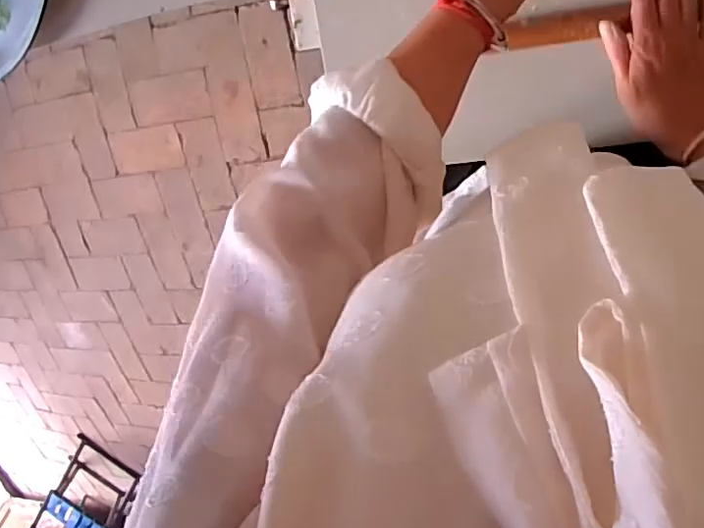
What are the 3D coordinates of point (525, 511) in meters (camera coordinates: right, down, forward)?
(0.046, 0.075, 0.164)

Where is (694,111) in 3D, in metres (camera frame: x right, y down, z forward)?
(0.268, -0.117, 0.409)

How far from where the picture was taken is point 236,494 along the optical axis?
8.47 inches

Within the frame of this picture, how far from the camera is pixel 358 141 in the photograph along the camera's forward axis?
0.352 m

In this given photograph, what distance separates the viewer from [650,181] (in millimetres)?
248

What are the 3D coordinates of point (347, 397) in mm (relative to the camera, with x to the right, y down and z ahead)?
(-3, 48, 216)

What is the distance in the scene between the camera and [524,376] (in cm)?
19.2

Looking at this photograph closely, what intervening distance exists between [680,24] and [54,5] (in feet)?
2.099

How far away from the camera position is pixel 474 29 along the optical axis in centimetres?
36.3

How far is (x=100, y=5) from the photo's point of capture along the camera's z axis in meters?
0.573

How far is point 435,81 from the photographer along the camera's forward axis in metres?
0.366

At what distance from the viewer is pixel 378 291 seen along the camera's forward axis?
0.255 m

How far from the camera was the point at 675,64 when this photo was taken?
1.322 ft
